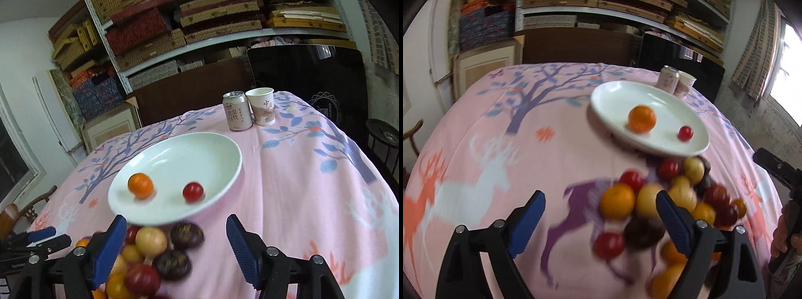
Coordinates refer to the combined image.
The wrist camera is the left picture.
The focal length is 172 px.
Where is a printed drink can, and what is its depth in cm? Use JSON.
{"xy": [237, 111], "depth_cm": 37.0}
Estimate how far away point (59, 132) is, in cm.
125.1
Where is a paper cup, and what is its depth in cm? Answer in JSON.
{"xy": [262, 106], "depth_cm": 34.4}
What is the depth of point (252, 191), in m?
0.240
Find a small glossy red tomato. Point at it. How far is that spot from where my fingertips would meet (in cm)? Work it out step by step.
Where the fingertips would meet: pixel (178, 220), depth ≈ 12.9 cm
Small glossy red tomato: pixel (193, 192), depth ≈ 24.9 cm
Ahead = object depth - fingertip depth = 24.9 - 12.9 = 12.0 cm
Right of the fingertips ≈ 2.2 cm
Down from the fingertips ≈ -0.8 cm
Straight-line distance = sqrt(ahead^2 + right^2 + down^2) = sqrt(12.0^2 + 2.2^2 + (-0.8)^2) = 12.2 cm
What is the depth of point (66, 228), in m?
0.334
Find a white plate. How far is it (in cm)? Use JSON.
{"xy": [220, 147], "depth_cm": 33.4}
